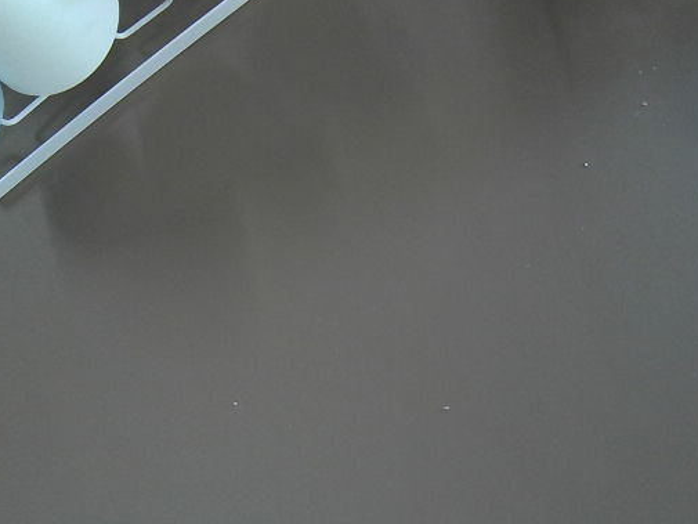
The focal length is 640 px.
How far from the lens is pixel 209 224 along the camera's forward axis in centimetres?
39.7

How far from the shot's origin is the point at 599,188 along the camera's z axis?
1.227ft

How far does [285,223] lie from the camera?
1.289 feet

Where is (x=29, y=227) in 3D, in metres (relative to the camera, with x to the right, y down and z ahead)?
(-0.204, -0.022, 0.408)

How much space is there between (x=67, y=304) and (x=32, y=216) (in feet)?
0.20

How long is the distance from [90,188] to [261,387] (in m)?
0.17

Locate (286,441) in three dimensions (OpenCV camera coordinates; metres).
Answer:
(-0.037, 0.107, 0.378)

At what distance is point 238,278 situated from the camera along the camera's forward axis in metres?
0.39

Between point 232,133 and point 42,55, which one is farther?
point 232,133

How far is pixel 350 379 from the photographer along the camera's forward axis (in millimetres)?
378

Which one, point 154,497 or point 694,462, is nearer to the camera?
point 694,462

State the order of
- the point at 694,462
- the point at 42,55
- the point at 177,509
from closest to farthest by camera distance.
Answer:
the point at 42,55
the point at 694,462
the point at 177,509

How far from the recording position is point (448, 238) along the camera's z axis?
380 millimetres

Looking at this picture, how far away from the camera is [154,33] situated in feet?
1.35

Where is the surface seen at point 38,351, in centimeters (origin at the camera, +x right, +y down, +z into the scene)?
(-19.6, 5.7, 39.9)

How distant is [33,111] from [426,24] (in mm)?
255

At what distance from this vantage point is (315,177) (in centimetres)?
39.4

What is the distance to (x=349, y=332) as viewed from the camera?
381mm

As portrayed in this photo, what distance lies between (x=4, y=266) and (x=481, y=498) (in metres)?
0.33

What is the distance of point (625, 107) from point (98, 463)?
14.99 inches

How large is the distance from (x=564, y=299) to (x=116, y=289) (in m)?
0.27

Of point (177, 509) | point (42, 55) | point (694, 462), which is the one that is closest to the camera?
point (42, 55)
